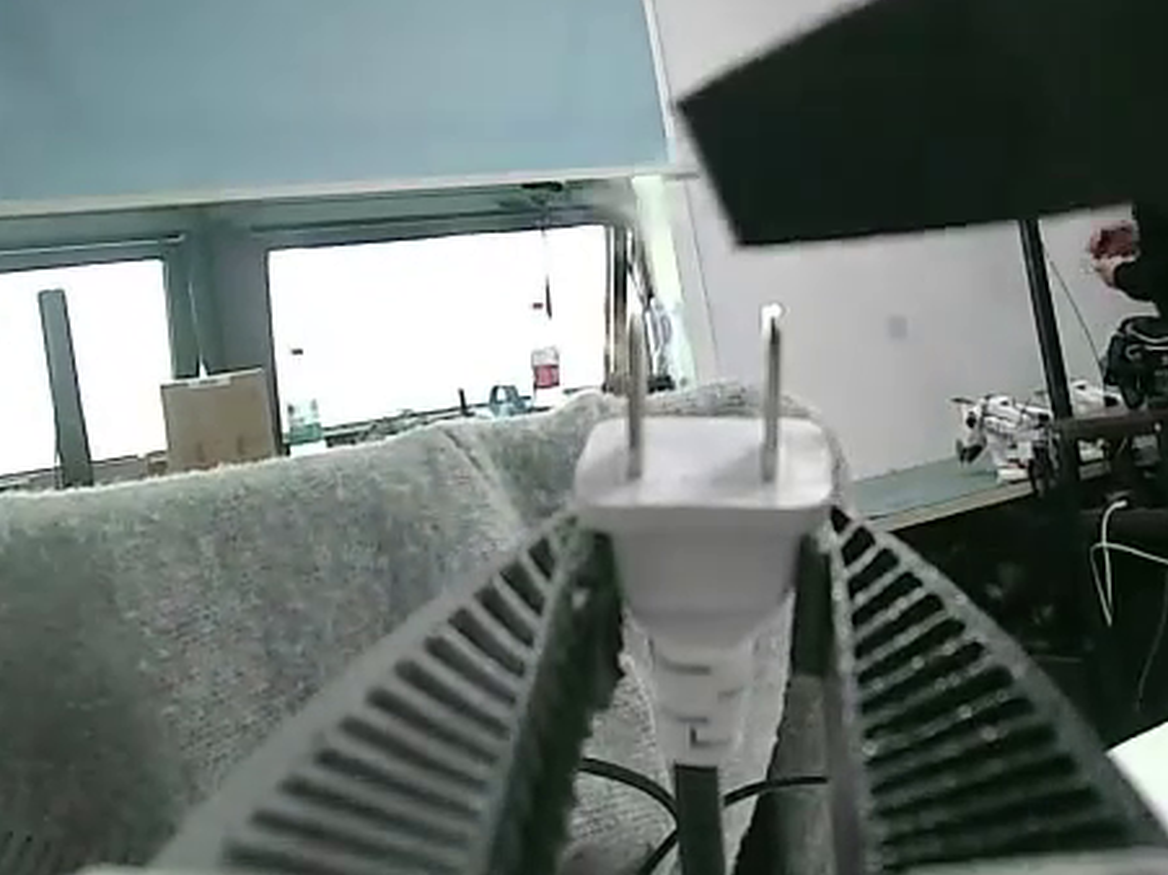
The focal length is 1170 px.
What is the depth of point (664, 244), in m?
2.063
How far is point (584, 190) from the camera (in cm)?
199.2
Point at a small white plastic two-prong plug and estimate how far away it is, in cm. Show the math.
Position in the image: (708, 503)
Opposite edges: (575, 479), (796, 561)
Apparent span = sqrt((796 - 575)**2 + (561 - 479)**2) = 236 px
True span ~ 2.4 cm
Distance from the camera = focal length * true span / apparent span = 1170 * 2.4 / 236 = 11.9 cm
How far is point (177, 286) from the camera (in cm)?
166.1
